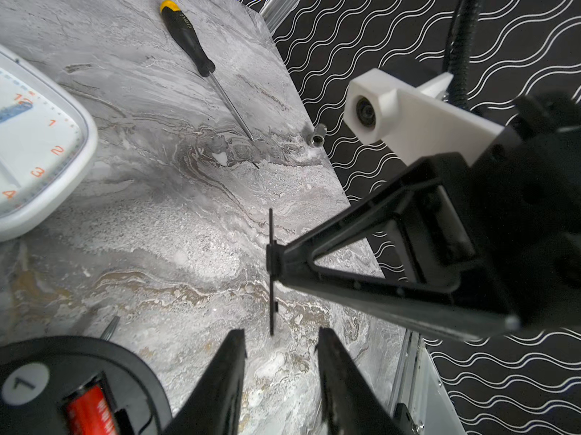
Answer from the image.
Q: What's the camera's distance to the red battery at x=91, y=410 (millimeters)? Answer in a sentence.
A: The range from the camera to the red battery at x=91, y=410 is 108 millimeters.
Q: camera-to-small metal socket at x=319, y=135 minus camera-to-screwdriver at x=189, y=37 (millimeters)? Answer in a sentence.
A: Compared with the screwdriver at x=189, y=37, the small metal socket at x=319, y=135 is farther from the lens by 175 millimeters.
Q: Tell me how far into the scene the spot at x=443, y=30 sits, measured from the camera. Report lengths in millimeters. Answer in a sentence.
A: From the look of it, the spot at x=443, y=30 is 425 millimeters from the camera.
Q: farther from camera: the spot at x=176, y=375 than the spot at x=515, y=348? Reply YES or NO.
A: NO
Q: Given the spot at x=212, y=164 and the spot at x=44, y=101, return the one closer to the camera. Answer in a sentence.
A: Of the spot at x=212, y=164 and the spot at x=44, y=101, nearest the camera position is the spot at x=44, y=101.
